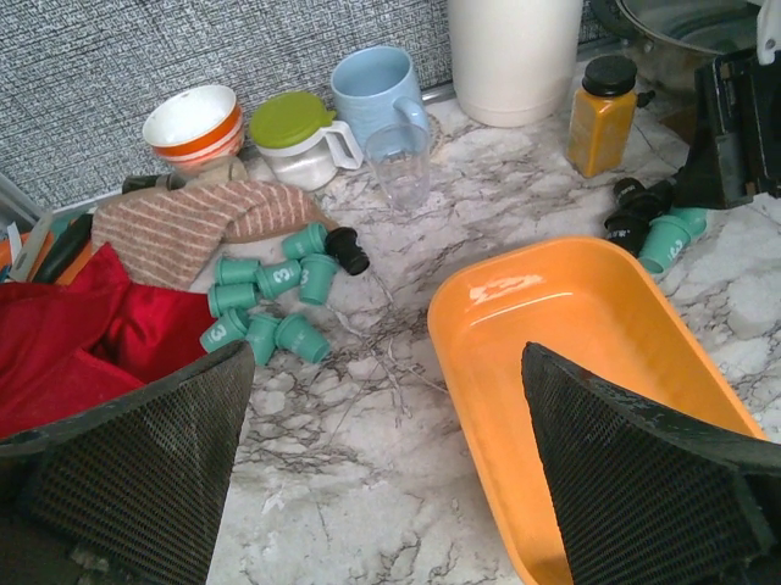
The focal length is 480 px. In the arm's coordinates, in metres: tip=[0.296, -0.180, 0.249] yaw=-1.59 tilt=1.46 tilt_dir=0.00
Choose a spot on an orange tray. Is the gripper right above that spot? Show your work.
Orange tray: pixel (574, 295)
Spot straight below the gripper: (440, 498)
Gap right in the picture ≈ 0.124 m
Gap up in the picture ≈ 0.156 m
Picture right, in the arm's axes = (cos(yaw), sin(yaw)) = (cos(-1.59), sin(-1.59)) = (-0.019, -1.000)
Picture up, in the arm's axes = (-sin(yaw), cos(yaw)) = (1.000, -0.019)
Move = gap right * picture right + gap up * picture up = 0.124 * (-0.019, -1.000) + 0.156 * (1.000, -0.019) = (0.154, -0.127) m
Target = tip + move = (0.296, -0.180) + (0.154, -0.127) = (0.450, -0.307) m
Length of the move = sqrt(0.154^2 + (-0.127)^2) = 0.200 m
Lined up (within 0.02 m)? 0.200 >= 0.02, so no
